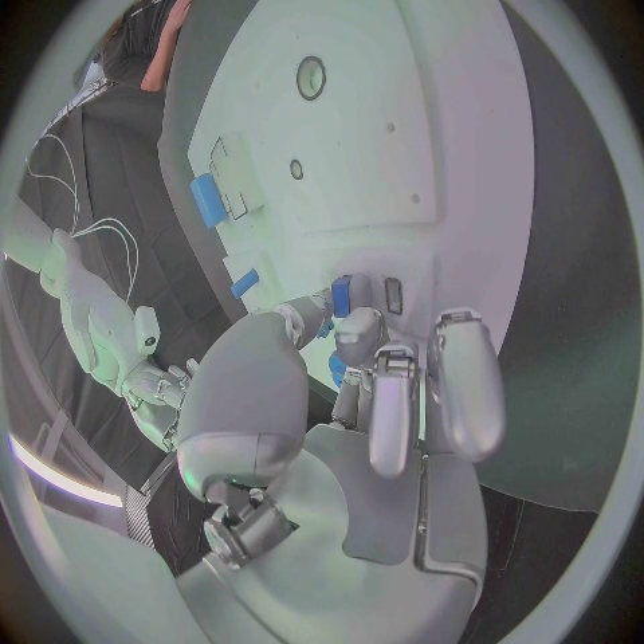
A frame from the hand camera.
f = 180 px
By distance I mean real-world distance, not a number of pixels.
straight-line distance point (179, 199) to point (364, 226):
22.2 inches
deeper object, point (286, 275) vs point (293, 181):
Point (286, 275)
distance camera to point (165, 337):
32.3 inches
greater camera distance (point (486, 309), point (179, 199)):
Point (179, 199)
dist point (286, 275) to point (486, 309):
7.5 inches
point (243, 197) camera range:
5.9 inches
